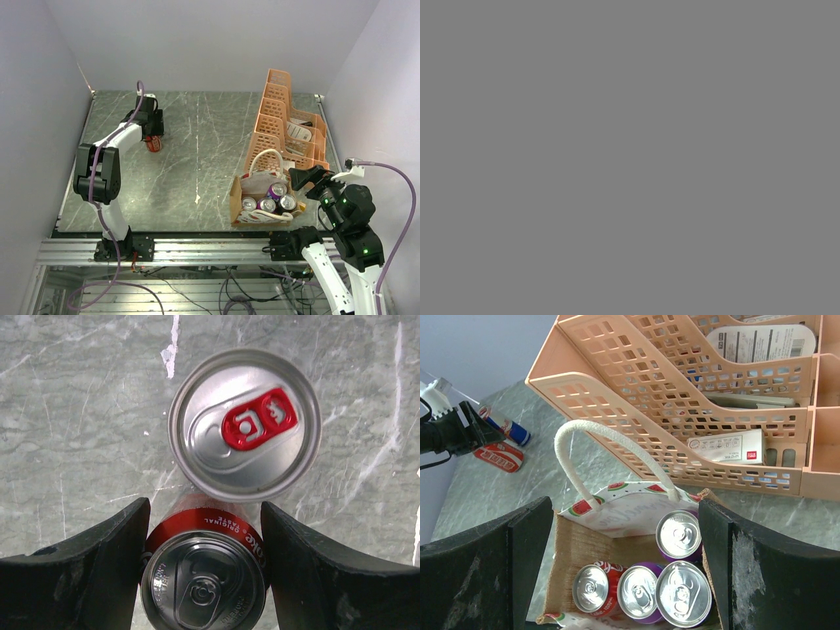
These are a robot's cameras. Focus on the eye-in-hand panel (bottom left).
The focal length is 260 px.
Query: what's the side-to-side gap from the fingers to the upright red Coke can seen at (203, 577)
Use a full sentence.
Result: Compared with the fingertips, the upright red Coke can seen at (203, 577) sits off to the side by 0.3 centimetres to the left.
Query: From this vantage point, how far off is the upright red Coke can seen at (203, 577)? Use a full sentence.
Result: The distance from the camera to the upright red Coke can seen at (203, 577) is 10.6 centimetres.
